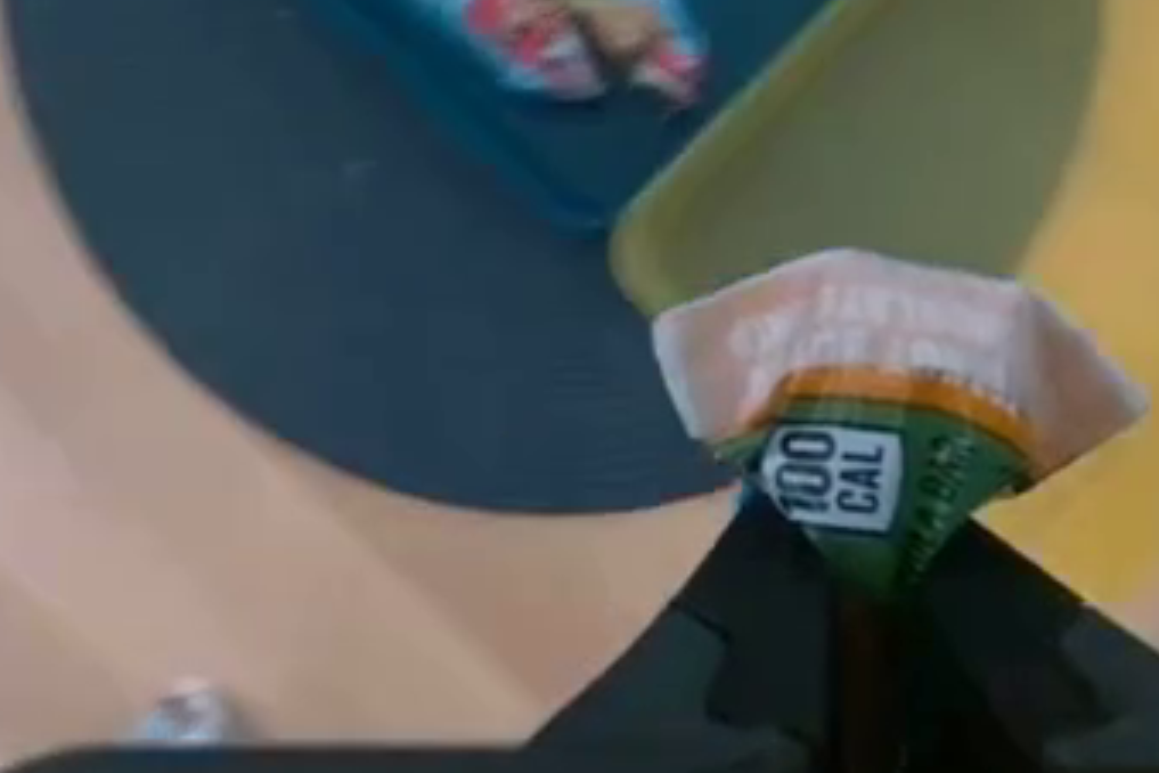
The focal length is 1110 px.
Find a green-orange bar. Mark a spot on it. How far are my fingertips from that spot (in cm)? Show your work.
Where the fingertips would meet: at (819, 523), depth ≈ 10.9 cm
Green-orange bar: at (883, 412), depth ≈ 9.0 cm
Ahead = object depth - fingertip depth = 9.0 - 10.9 = -1.9 cm
Right of the fingertips ≈ 0.3 cm
Down from the fingertips ≈ -1.2 cm
Total distance = √(ahead² + right² + down²) = √((-1.9)² + 0.3² + (-1.2)²) = 2.3 cm
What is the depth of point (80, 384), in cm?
39.2
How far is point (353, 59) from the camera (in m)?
0.394
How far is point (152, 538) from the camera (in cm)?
39.1
